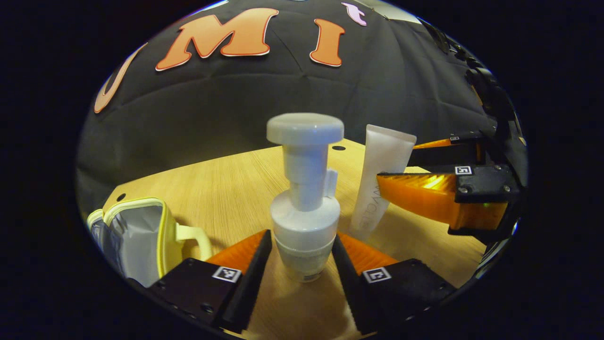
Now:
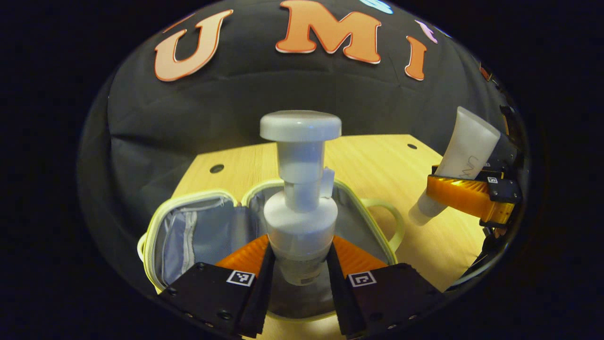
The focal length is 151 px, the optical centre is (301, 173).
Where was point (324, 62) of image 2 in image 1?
[199, 69]
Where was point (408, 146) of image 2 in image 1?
[334, 148]
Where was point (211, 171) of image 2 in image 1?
[122, 199]
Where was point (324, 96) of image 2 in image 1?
[202, 106]
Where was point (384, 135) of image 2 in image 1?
hidden
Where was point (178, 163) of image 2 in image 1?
[109, 192]
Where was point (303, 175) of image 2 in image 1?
moved
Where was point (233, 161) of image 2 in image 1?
[136, 189]
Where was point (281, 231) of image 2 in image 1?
moved
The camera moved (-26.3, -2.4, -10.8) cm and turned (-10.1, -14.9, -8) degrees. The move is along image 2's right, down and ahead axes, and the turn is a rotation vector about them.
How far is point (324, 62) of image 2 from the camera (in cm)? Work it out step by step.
Match in image 1: (199, 69)
Lens distortion: too large to triangulate
Depth by eye ≈ 37.5 cm
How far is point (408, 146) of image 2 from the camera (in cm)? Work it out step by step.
Match in image 1: (334, 148)
Lens distortion: too large to triangulate
Depth by eye ≈ 61.1 cm
